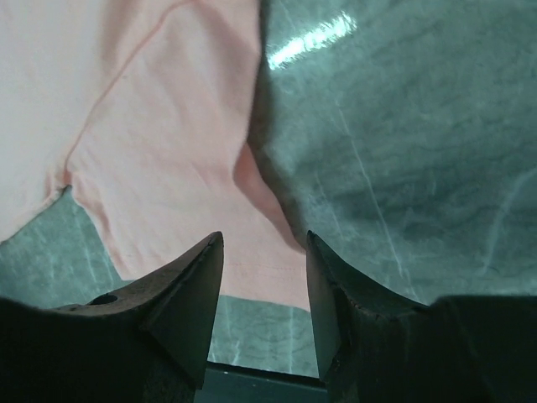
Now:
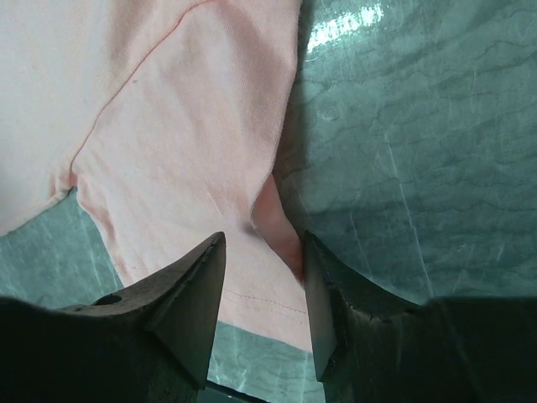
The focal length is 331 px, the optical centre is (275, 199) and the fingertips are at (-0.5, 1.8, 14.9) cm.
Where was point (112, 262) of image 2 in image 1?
[108, 254]
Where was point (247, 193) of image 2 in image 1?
[228, 163]
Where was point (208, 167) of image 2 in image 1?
[193, 146]
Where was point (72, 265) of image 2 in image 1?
[67, 267]
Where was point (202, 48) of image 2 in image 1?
[182, 41]
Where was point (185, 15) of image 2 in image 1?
[166, 15]
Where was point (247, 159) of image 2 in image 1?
[225, 131]
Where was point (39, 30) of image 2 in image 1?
[34, 39]
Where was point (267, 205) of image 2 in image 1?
[245, 170]
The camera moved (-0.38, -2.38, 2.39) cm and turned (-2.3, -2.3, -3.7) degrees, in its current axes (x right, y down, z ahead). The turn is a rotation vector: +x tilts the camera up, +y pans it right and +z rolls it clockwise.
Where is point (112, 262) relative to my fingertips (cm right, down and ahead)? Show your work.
Same point in image 1: (108, 254)
Lens distortion: small
With the camera's turn undone = (108, 254) rotated by (2.3, 2.3, 3.7) degrees = (122, 229)
Shift in y = 229 - 262 = -33 px
Pixels from centre = 229 - 199 = 30 px
Depth = (focal length · move down - pixels from centre · move ahead) / shift = (331 · (-2.38) - 30 · 2.39) / (-33) = (-787.78 - 71.7) / (-33) = -859.48 / (-33) = 26.0 cm
Right of the camera = (x - centre x) · depth / focal length = (112 - 275) · 26.0 / 331 = -12.8 cm
Down from the camera = (y - centre y) · depth / focal length = (262 - 199) · 26.0 / 331 = 4.9 cm
Offset = (right, down, depth) - fingertips = (-12.8, 4.9, 26.0) - (-0.5, 1.8, 14.9) = (-12.3, 3.1, 11.1) cm
Is that point where the fingertips would close? no
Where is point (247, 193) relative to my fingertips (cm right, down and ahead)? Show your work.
Same point in image 1: (228, 163)
Lens distortion: small
With the camera's turn undone = (228, 163) rotated by (2.3, 2.3, 3.7) degrees = (244, 147)
Shift in y = 147 - 193 = -46 px
Pixels from centre = 147 - 199 = -52 px
Depth = (focal length · move down - pixels from centre · move ahead) / shift = (331 · (-2.38) - (-52) · 2.39) / (-46) = (-787.78 - (-124.28)) / (-46) = -663.5 / (-46) = 14.4 cm
Right of the camera = (x - centre x) · depth / focal length = (247 - 275) · 14.4 / 331 = -1.2 cm
Down from the camera = (y - centre y) · depth / focal length = (193 - 199) · 14.4 / 331 = -0.3 cm
Offset = (right, down, depth) - fingertips = (-1.2, -0.3, 14.4) - (-0.5, 1.8, 14.9) = (-0.7, -2.1, -0.5) cm
Is that point where the fingertips would close? maybe
